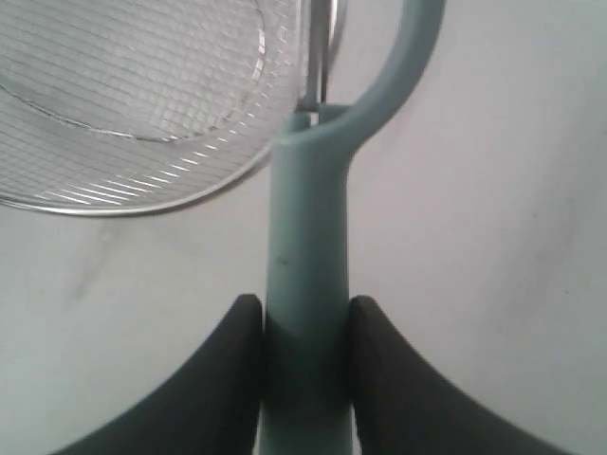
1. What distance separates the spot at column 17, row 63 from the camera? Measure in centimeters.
The spot at column 17, row 63 sits about 29.4 centimeters away.
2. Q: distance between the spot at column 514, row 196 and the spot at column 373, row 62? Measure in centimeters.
10.6 centimeters
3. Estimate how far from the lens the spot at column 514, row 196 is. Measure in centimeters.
That's 24.9 centimeters.
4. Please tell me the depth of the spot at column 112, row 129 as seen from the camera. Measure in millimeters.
Close to 283 millimeters.
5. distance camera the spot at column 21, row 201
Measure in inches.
Somewhere near 9.0 inches.
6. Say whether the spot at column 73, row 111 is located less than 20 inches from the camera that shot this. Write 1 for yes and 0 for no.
1
